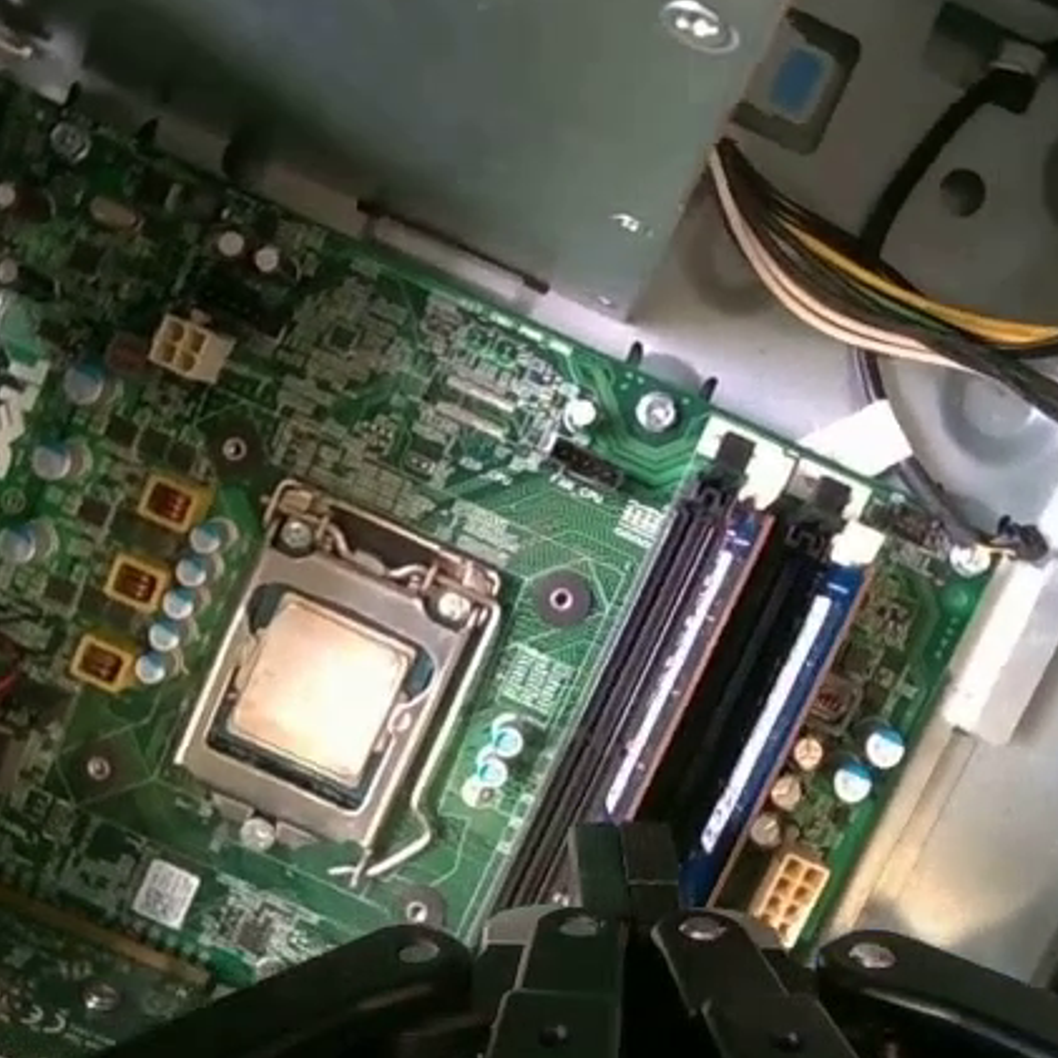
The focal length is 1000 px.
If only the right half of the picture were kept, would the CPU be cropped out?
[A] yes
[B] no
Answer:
[A] yes
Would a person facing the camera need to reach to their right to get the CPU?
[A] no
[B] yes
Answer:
[B] yes
